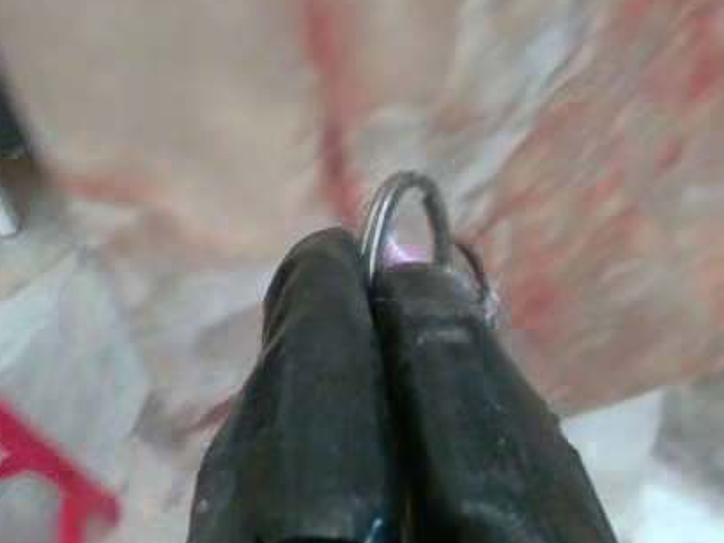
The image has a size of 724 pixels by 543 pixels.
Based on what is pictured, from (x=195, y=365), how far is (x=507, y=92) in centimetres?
22.5

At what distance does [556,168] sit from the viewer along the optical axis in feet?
1.31

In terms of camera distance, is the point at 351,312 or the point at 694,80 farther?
the point at 694,80

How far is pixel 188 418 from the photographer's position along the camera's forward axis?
433 millimetres

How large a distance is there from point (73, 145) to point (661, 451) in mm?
750

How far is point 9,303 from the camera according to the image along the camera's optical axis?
1.12 metres

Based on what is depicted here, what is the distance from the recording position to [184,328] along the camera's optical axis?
386mm

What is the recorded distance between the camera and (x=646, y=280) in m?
0.48

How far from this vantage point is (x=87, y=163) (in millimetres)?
313

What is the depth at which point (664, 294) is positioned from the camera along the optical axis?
50.1cm

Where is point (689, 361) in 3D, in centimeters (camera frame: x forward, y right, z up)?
(56.6, 25.8, -7.2)

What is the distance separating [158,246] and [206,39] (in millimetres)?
105

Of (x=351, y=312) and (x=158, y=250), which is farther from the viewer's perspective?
(x=158, y=250)

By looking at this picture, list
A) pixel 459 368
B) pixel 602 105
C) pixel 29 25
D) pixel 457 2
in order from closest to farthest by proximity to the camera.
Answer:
pixel 459 368 < pixel 29 25 < pixel 457 2 < pixel 602 105

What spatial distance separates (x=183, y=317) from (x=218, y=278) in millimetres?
31

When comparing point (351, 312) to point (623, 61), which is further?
point (623, 61)

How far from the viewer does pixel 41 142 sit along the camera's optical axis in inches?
11.85

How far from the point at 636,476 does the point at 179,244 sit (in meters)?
0.66

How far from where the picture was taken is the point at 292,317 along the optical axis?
0.07 m

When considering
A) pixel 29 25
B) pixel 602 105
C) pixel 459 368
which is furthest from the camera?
pixel 602 105

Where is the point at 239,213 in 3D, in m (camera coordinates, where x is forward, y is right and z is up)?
(0.354, -0.060, 0.028)

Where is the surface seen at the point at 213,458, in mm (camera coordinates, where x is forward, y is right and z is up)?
(60, -13, -16)

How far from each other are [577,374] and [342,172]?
0.27 m
